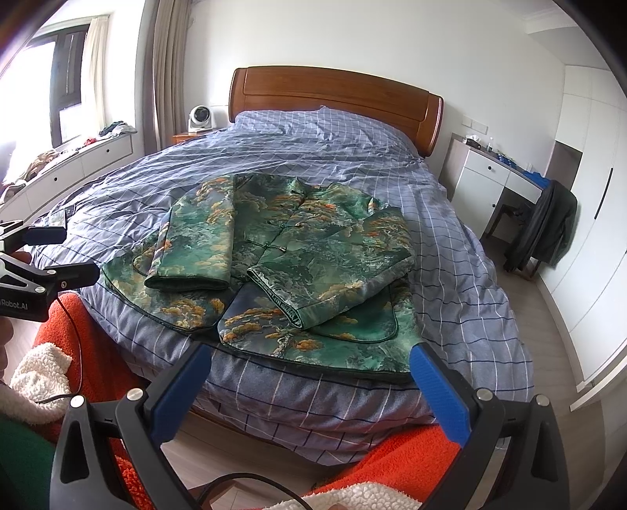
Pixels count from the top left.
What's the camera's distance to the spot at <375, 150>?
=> About 134.2 cm
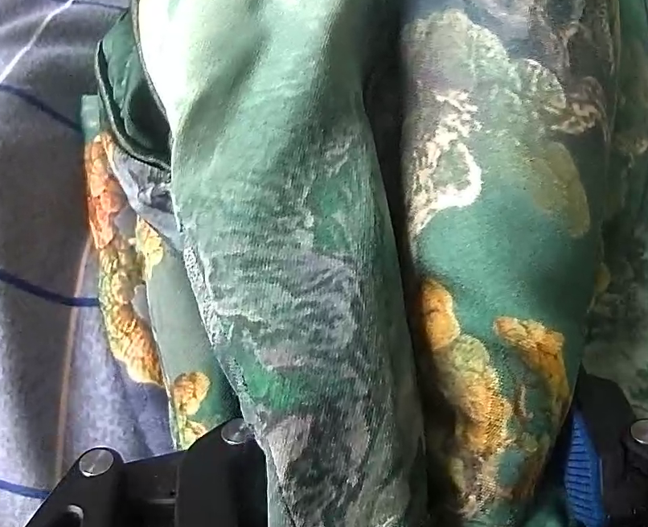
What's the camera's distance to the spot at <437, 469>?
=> About 7.7 cm
